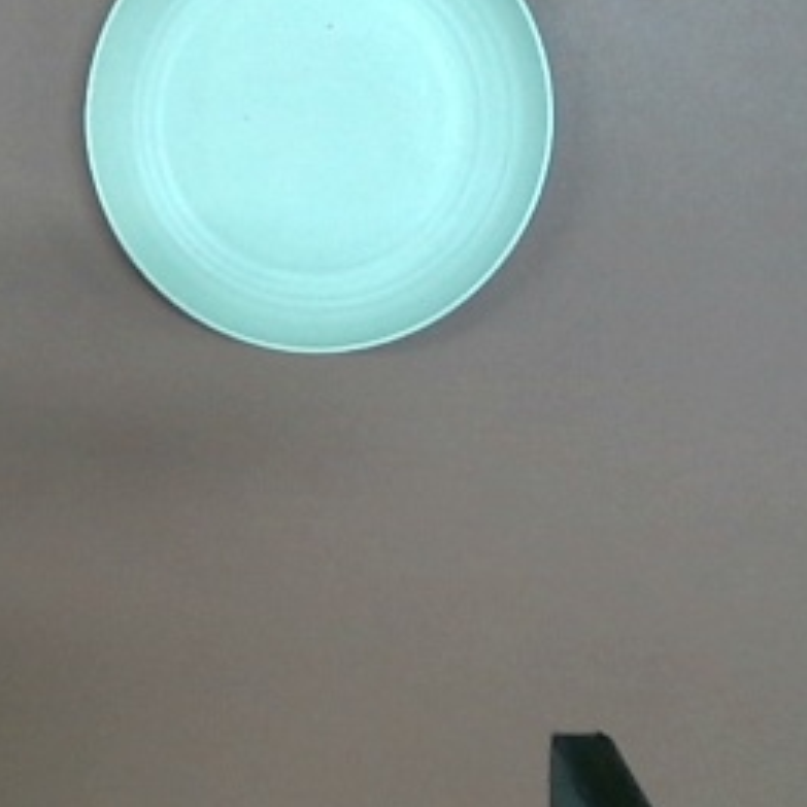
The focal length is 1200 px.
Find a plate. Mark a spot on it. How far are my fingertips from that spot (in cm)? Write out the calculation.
Where the fingertips would meet: pixel (197, 759), depth ≈ 16.4 cm
Plate: pixel (320, 72), depth ≈ 59.2 cm
Forward = object depth − fingertip depth = 59.2 − 16.4 = 42.8 cm
Right of the fingertips ≈ 3.2 cm
Down from the fingertips ≈ -18.4 cm
Straight-line distance = √(forward² + right² + down²) = √(42.8² + 3.2² + (-18.4)²) = 46.7 cm
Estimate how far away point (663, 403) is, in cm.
61.3
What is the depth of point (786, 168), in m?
0.590
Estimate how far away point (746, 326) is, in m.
0.604
